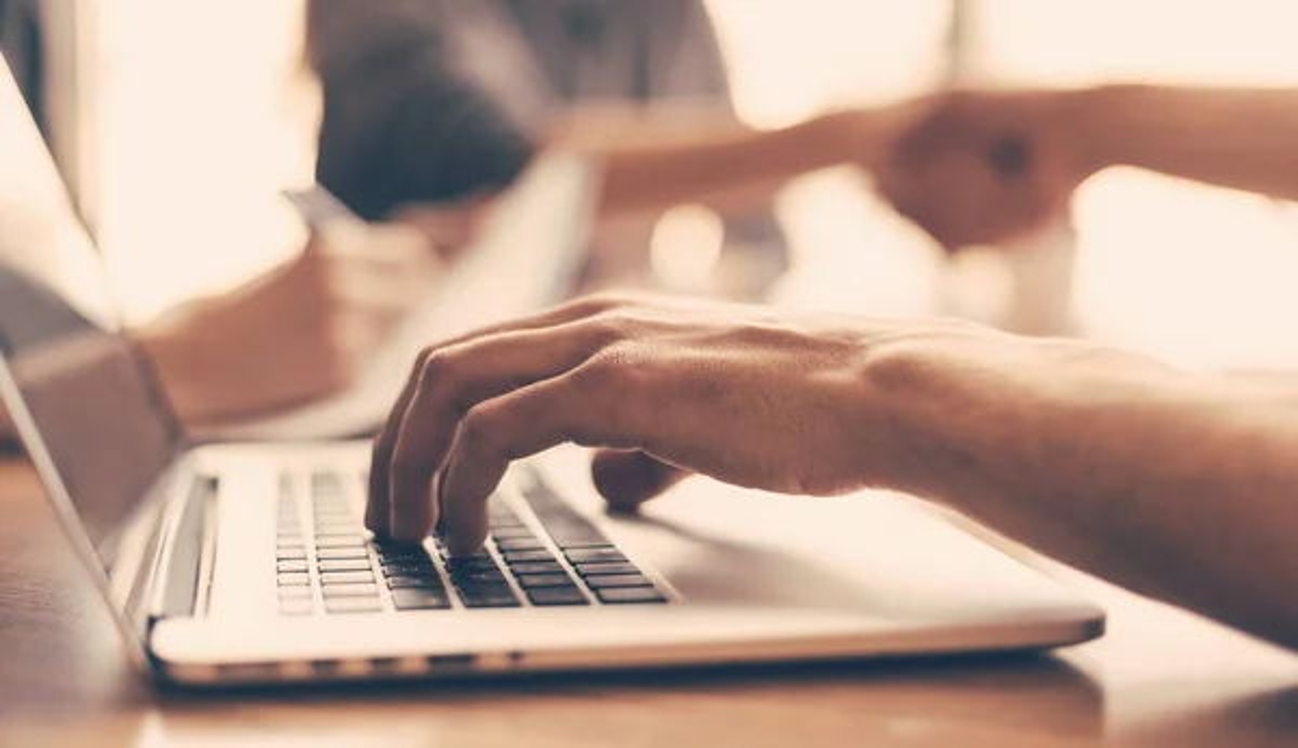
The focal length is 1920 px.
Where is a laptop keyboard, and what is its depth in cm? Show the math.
Position in the image: (442, 580)
Edge pixels: (277, 550), (654, 584)
Apparent size = √((654 − 277)² + (584 − 550)²) = 379 px
Physical size ≈ 10.7 cm
Depth = focal length × physical size / apparent size = 1920 × 10.7 / 379 = 54.2 cm
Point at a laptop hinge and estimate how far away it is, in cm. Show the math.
Position in the image: (187, 552)
Edge pixels: (174, 615), (204, 476)
Apparent size = √((204 − 174)² + (615 − 476)²) = 142 px
Physical size ≈ 4.0 cm
Depth = focal length × physical size / apparent size = 1920 × 4.0 / 142 = 54.1 cm
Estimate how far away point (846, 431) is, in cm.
53.1
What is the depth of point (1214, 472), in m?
0.459
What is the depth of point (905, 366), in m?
0.526
